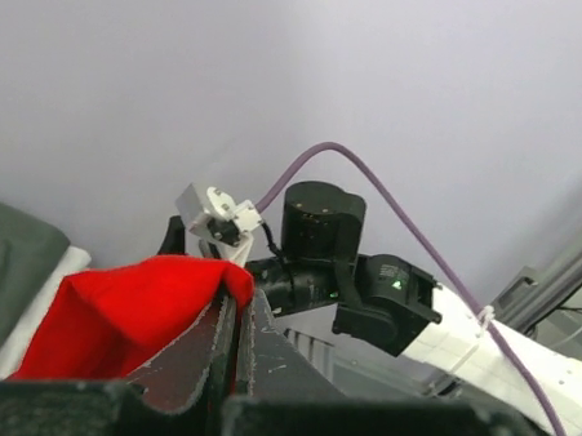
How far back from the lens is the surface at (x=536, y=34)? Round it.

24 inches

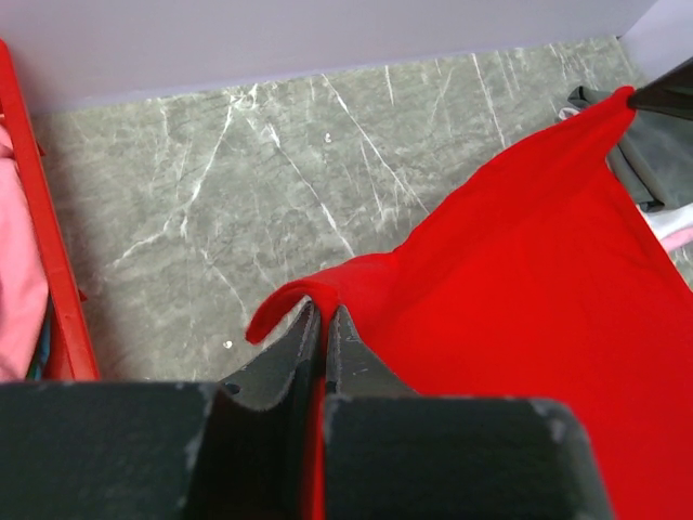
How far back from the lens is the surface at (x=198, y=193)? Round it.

16 inches

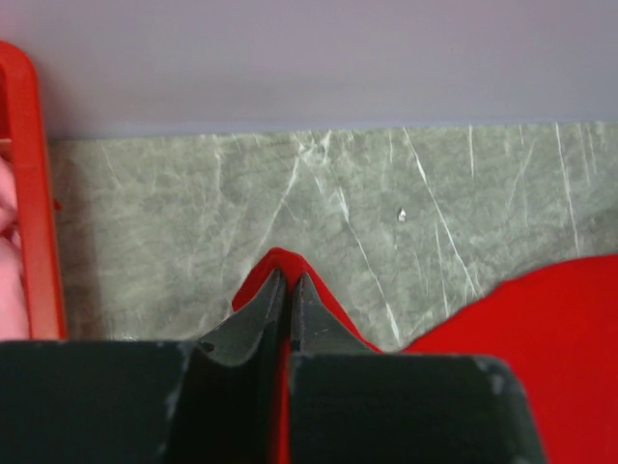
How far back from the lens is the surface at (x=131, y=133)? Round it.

11 inches

